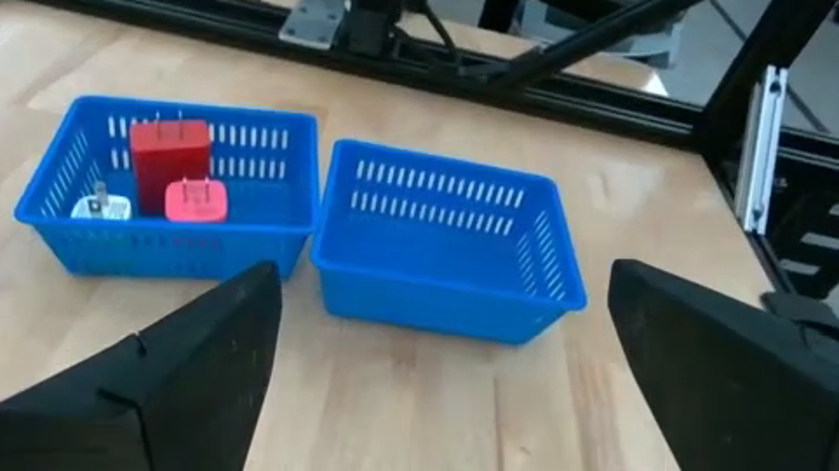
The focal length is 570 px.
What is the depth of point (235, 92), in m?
0.486
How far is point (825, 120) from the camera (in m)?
2.577
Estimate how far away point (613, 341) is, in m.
0.361
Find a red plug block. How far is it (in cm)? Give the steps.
Position in the image: (171, 143)
Opposite edges: (134, 170), (207, 166)
Apparent size = √((207 - 134)² + (170 - 166)²) = 73 px
Actual size ≈ 4.1 cm
Depth = focal length × actual size / apparent size = 570 × 4.1 / 73 = 32.0 cm
